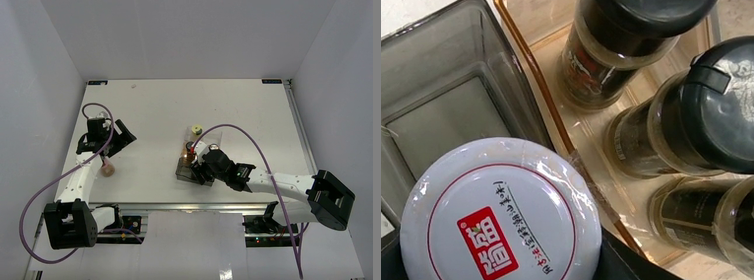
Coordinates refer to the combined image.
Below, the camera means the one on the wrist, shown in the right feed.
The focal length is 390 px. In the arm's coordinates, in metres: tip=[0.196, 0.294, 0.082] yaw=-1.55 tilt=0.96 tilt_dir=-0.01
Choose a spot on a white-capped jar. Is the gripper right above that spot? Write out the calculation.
White-capped jar: at (501, 239)
Where the gripper would land: (504, 233)
Error right in the picture ≈ 0.000 m
Error up in the picture ≈ -0.001 m
Picture right, in the arm's axes = (cos(yaw), sin(yaw)) = (cos(-1.55), sin(-1.55)) = (0.021, -1.000)
Picture up, in the arm's axes = (-sin(yaw), cos(yaw)) = (1.000, 0.021)
Move = error right × picture right + error up × picture up = 0.000 × (0.021, -1.000) + (-0.001) × (1.000, 0.021) = (-0.001, 0.000) m
Goal = tip + move = (0.196, 0.294) + (-0.001, 0.000) = (0.195, 0.294) m
Distance to move = √((-0.001)² + 0.000²) = 0.001 m
Lined up (within 0.02 m)? 0.001 < 0.02, so yes
